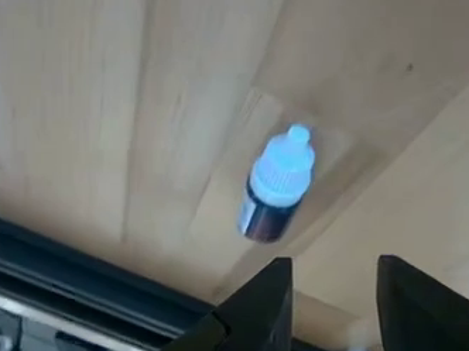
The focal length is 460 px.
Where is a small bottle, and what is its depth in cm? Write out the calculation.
Position in the image: (280, 178)
Edge pixels: (251, 169), (303, 195)
Apparent size = √((303 − 251)² + (195 − 169)²) = 58 px
Physical size ≈ 1.7 cm
Distance from the camera = focal length × physical size / apparent size = 460 × 1.7 / 58 = 13.5 cm
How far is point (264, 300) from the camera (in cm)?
7.9
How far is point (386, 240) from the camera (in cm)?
16.9
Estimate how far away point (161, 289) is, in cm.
25.3
